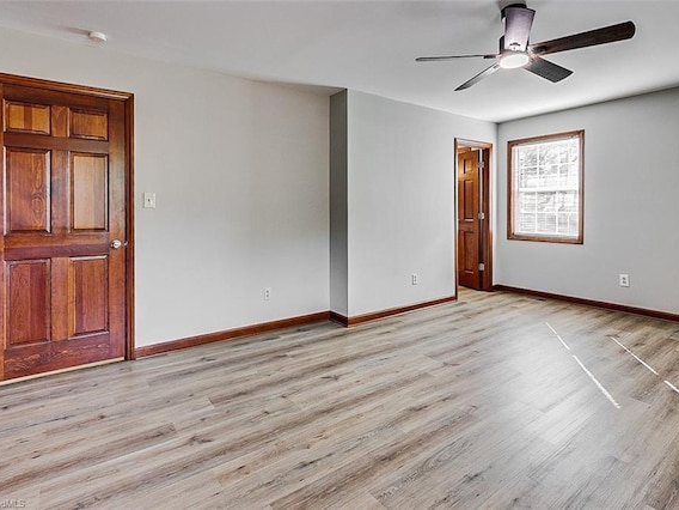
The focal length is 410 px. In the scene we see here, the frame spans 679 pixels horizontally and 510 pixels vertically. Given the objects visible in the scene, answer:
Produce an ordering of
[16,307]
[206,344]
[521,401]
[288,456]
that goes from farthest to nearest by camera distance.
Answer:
[206,344]
[16,307]
[521,401]
[288,456]

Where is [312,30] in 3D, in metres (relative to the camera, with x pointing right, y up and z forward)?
(-0.18, 1.55, 2.81)

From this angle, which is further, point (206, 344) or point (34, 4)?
point (206, 344)

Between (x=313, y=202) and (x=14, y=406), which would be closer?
(x=14, y=406)

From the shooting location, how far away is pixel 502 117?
548 centimetres

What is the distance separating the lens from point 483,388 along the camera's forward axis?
272 cm

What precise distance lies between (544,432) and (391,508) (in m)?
1.03

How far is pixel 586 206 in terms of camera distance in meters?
4.89

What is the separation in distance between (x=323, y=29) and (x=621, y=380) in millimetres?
3209

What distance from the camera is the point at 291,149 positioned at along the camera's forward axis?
4.18 meters

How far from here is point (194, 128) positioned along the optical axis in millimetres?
3604

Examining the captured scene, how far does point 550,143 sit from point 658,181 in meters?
1.40

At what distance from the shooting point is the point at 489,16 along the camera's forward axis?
253 cm

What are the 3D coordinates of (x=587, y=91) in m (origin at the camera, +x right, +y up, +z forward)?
(2.65, 1.74, 4.22)

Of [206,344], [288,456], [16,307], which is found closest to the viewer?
[288,456]

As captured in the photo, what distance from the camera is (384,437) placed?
2.16 metres

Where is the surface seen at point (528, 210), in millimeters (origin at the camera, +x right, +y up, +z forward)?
(2679, 633, 5622)

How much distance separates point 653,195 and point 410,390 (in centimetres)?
370

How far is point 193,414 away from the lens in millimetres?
2459

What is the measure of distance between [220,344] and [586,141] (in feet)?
15.7

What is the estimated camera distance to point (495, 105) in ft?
15.8

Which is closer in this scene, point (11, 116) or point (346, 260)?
point (11, 116)

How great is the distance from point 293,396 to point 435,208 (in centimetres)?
330
